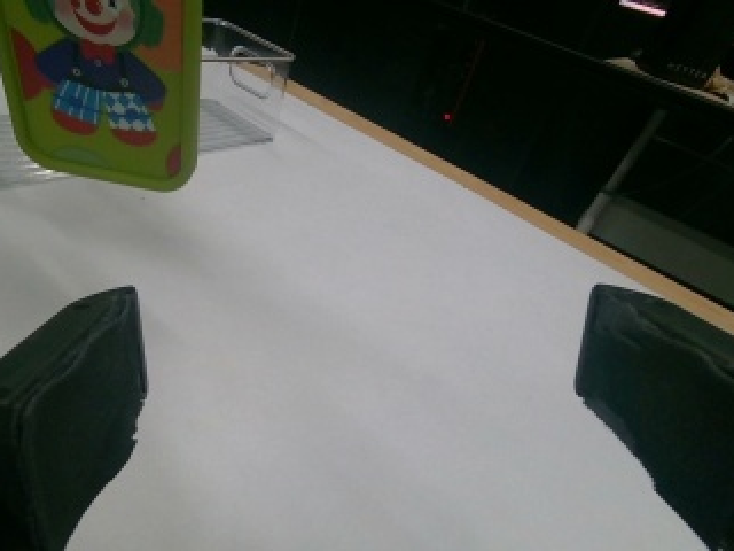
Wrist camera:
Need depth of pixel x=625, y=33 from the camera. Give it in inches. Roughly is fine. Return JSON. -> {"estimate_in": 55}
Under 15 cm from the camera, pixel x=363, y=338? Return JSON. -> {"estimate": false}
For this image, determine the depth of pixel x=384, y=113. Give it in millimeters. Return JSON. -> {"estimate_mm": 1616}
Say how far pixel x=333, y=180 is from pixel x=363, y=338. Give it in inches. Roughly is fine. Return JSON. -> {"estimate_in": 7}
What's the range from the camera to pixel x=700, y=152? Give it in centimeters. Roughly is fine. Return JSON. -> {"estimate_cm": 150}
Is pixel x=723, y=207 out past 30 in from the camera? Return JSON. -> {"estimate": true}
